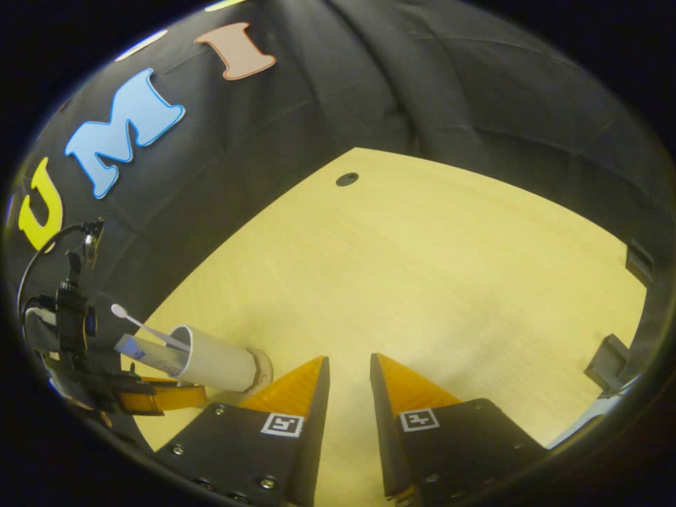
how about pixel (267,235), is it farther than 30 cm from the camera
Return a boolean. True
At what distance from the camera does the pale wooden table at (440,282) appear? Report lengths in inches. 10.7 in.
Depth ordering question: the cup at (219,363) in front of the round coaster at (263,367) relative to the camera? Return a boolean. True
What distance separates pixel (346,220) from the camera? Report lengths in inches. 16.6 in.
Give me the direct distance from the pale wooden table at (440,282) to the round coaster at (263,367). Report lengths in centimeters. 26.2 cm.
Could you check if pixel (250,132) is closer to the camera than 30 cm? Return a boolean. False
